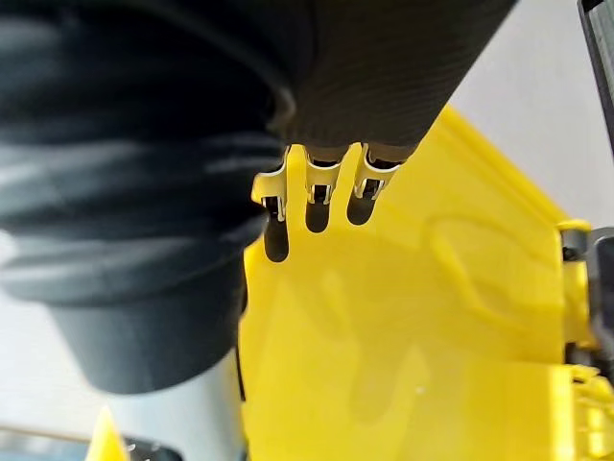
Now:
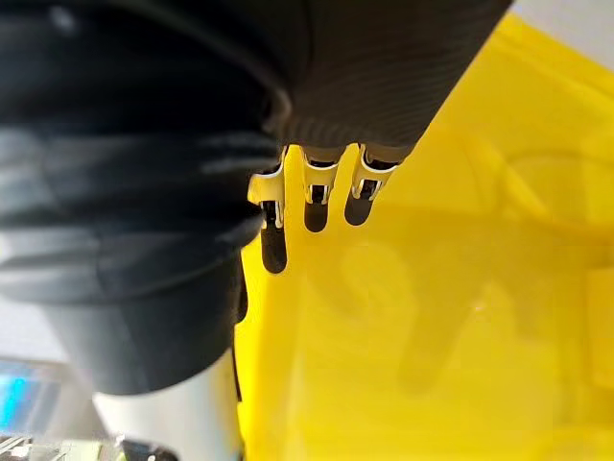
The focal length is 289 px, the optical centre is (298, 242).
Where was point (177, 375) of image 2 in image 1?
on the gripper
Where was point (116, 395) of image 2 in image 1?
on the gripper
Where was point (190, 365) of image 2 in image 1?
on the gripper
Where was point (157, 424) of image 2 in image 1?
moved
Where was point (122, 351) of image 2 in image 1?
on the gripper
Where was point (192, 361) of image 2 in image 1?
on the gripper
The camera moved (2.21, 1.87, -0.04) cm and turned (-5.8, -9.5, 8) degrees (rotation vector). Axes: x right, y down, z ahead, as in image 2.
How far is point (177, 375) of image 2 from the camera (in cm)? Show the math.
Match in image 1: it moves with the camera, so can't triangulate
Estimated depth ≈ 6.9 cm
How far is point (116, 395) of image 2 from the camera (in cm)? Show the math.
Match in image 1: it moves with the camera, so can't triangulate
Estimated depth ≈ 6.8 cm
